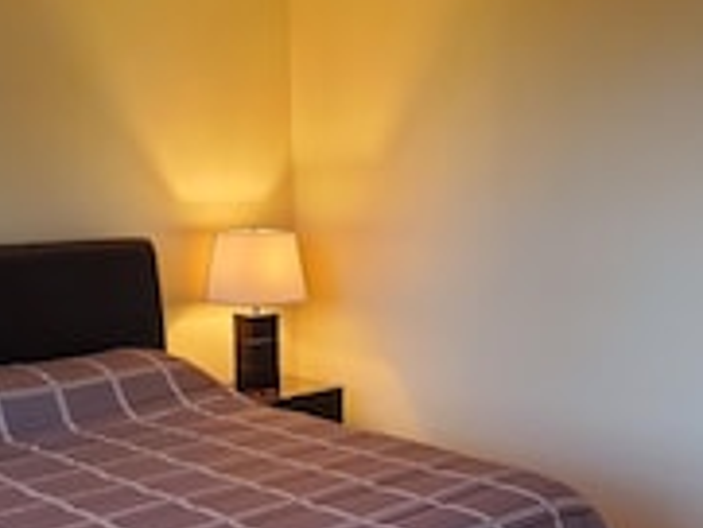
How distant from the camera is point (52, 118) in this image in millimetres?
3638

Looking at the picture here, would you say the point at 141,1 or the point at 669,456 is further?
the point at 141,1

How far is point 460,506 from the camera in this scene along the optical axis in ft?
7.19

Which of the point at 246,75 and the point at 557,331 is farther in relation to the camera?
the point at 246,75

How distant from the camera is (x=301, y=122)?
437cm

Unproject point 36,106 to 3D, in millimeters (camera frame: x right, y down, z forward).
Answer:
(-1115, -541, 3595)

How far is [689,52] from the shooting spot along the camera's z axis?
3.11 m

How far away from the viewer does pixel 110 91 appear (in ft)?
12.4

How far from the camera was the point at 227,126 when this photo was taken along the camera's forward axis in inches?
164

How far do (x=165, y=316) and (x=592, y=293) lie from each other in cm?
169

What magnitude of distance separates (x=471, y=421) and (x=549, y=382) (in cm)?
41

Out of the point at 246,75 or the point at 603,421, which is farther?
the point at 246,75

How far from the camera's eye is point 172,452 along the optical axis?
279cm

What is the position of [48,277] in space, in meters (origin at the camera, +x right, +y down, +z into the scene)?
(-1.06, 0.06, 3.49)

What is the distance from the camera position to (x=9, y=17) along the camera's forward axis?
3.51 metres

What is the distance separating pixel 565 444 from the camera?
3.53 metres

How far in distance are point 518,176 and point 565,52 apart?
44cm

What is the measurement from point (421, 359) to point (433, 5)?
1.34 m

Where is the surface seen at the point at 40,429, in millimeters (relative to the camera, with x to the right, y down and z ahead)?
(-960, 516, 3010)

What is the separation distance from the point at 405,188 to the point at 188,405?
1.26 m

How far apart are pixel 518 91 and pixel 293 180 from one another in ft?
4.06
